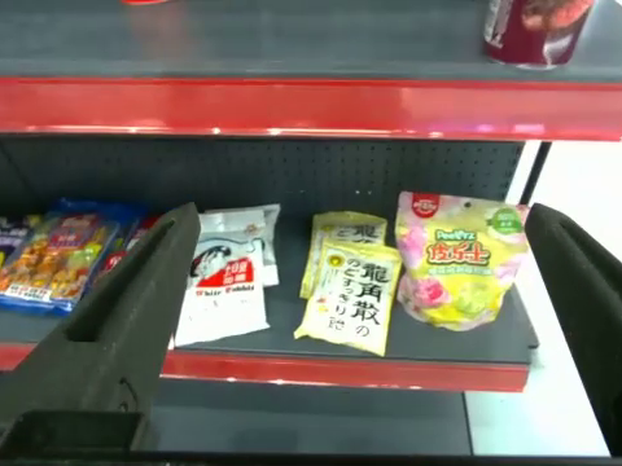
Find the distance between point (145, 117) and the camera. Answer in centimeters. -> Around 32.6 centimeters.
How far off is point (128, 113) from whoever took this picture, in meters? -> Its depth is about 0.327 meters.
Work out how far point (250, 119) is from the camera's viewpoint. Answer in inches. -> It's about 12.5 inches away.
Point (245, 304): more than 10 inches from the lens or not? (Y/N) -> Y
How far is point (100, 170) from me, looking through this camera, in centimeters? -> Estimated at 79.4 centimeters.
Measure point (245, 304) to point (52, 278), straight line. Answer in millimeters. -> Around 320 millimeters.
